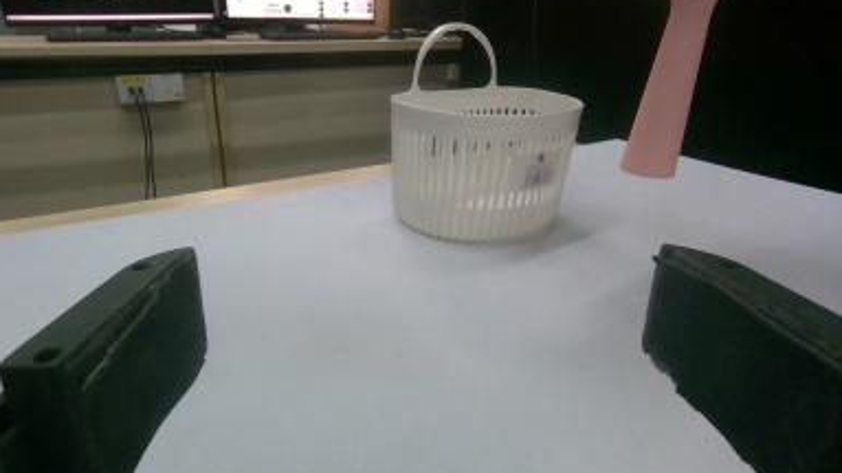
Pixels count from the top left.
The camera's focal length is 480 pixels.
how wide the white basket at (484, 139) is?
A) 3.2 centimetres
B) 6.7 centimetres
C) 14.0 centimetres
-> C) 14.0 centimetres
